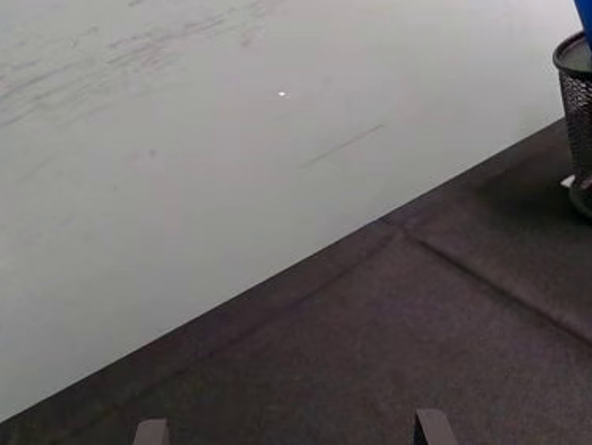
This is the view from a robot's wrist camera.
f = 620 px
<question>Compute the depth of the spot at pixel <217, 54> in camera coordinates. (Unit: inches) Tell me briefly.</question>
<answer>The camera is separated from the spot at pixel <217, 54> by 25.9 inches.</answer>
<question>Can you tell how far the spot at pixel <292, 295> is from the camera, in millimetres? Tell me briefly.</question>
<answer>The spot at pixel <292, 295> is at a depth of 428 millimetres.</answer>
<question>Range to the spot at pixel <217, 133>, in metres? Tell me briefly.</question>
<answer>In camera coordinates, the spot at pixel <217, 133> has a depth of 0.690 metres.</answer>
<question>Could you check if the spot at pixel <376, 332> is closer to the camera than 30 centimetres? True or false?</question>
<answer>false</answer>
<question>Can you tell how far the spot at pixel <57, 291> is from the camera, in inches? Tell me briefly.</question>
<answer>The z-distance from the camera to the spot at pixel <57, 291> is 27.3 inches.</answer>
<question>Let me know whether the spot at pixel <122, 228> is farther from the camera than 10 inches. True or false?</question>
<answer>true</answer>
